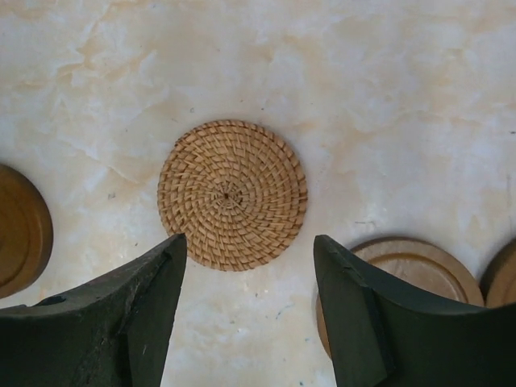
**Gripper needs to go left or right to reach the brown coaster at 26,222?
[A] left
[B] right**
[A]

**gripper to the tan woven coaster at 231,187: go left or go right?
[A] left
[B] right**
[A]

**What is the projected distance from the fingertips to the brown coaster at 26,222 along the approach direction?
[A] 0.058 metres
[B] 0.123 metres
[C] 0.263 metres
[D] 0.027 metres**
[A]

